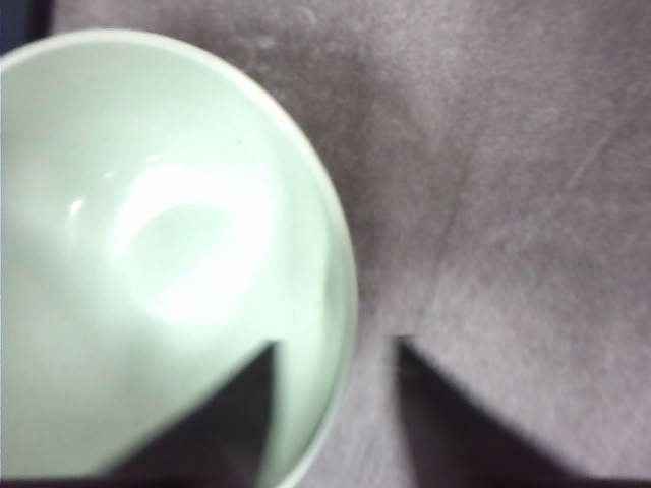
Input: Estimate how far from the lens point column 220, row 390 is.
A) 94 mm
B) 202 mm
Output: A
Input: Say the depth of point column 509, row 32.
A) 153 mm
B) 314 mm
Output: A
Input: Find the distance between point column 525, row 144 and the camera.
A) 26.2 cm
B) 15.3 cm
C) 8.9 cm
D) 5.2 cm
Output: B
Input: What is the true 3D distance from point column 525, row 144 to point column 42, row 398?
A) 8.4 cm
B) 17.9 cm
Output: B
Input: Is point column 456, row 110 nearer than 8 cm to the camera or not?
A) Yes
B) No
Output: B
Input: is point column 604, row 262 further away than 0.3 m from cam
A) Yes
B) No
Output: B
